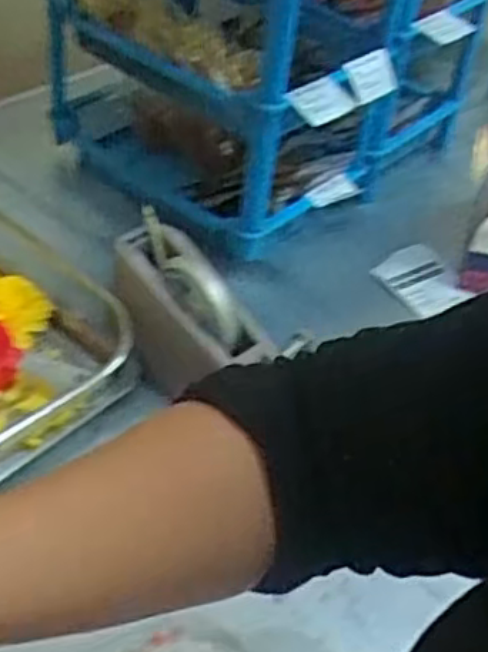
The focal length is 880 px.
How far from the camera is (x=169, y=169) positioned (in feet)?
3.264

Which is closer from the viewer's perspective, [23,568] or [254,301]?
[23,568]

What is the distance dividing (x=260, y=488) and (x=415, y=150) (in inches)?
28.89

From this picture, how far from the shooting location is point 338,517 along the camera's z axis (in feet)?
1.343

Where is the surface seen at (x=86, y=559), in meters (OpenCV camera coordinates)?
(-0.066, 0.098, 0.371)

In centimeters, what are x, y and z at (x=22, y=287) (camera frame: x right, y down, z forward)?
(-19.7, -3.4, 77.6)

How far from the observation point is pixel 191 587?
0.399 meters

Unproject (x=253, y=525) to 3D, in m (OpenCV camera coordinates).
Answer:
(0.004, 0.090, 0.401)

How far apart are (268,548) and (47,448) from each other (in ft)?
1.036

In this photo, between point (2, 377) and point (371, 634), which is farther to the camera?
point (2, 377)

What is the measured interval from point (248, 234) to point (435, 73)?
0.350 m

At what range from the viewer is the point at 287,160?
91.9cm

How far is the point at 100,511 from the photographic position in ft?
1.219

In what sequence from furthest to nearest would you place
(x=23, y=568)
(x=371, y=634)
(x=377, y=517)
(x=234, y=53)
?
1. (x=234, y=53)
2. (x=371, y=634)
3. (x=377, y=517)
4. (x=23, y=568)

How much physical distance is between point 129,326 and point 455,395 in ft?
1.307

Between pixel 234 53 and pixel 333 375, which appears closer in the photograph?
pixel 333 375

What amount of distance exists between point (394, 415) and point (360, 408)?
0.050ft

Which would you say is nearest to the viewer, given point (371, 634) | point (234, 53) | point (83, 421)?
point (371, 634)

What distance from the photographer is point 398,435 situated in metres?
0.393

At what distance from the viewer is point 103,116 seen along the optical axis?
0.988 meters

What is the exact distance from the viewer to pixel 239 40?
0.871 meters

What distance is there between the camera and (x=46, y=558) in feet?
1.191

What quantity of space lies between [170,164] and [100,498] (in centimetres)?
67.6
